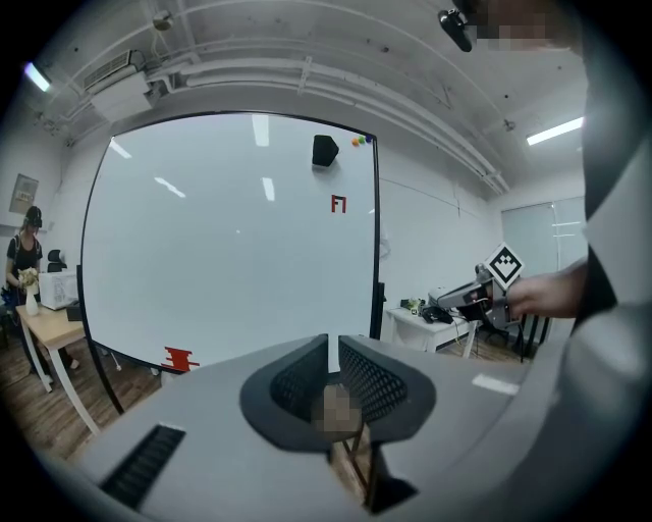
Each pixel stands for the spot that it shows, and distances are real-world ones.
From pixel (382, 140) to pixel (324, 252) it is 198.4 cm.
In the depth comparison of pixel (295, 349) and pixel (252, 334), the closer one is pixel (295, 349).
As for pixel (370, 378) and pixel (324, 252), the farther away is pixel (324, 252).
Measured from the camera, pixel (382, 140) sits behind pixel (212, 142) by 122.3 cm.
